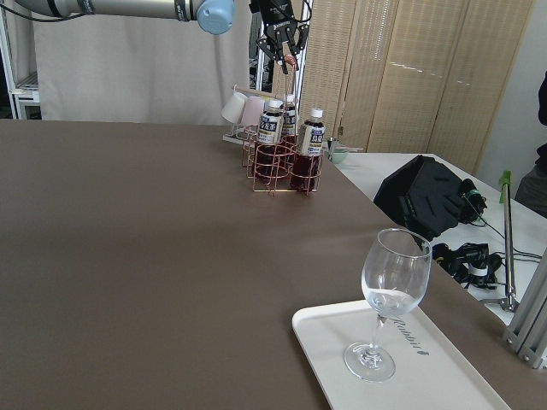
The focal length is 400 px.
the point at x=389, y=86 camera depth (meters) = 2.27
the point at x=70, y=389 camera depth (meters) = 0.47
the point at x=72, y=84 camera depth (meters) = 1.88
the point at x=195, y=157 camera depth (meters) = 1.20
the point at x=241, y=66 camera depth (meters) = 2.00
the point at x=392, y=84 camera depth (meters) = 2.26
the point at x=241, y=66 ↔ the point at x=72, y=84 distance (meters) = 0.82
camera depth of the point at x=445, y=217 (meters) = 1.00
